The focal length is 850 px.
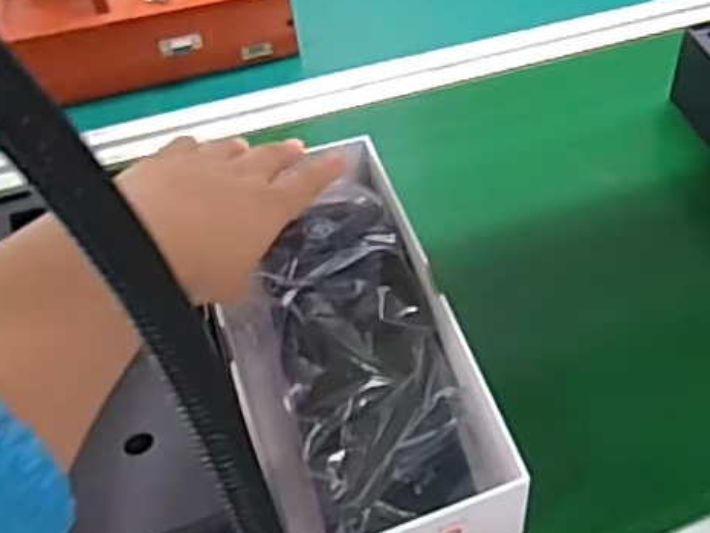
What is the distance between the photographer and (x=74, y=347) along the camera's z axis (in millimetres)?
324

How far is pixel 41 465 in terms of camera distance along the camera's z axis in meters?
0.27

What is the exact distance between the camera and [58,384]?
31.5 cm

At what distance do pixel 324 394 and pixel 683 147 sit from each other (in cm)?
39.0

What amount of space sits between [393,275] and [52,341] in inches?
9.46

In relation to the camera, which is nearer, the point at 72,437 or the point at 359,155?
the point at 72,437

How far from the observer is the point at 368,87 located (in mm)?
714

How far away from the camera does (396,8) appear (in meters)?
1.30

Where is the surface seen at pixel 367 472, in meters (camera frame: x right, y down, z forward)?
(0.009, 0.105, 0.447)

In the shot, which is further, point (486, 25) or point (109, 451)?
point (486, 25)

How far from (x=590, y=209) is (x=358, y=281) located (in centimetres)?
21.3

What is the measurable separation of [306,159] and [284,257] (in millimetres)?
61

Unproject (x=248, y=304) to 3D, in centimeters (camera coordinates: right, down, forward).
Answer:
(-6.0, 2.3, 53.4)

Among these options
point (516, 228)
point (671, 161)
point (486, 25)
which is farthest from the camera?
point (486, 25)

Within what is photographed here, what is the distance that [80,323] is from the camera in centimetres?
32.7

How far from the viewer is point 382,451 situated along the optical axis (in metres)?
0.45

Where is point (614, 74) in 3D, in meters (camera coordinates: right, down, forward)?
(0.221, -0.164, 0.696)

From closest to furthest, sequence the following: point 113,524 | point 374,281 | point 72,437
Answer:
point 72,437 → point 113,524 → point 374,281

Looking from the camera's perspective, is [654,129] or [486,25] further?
[486,25]

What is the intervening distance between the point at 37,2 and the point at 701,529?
0.60 meters

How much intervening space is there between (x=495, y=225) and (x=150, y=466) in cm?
28.7

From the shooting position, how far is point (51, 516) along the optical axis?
281mm

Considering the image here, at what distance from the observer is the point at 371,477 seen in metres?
0.45
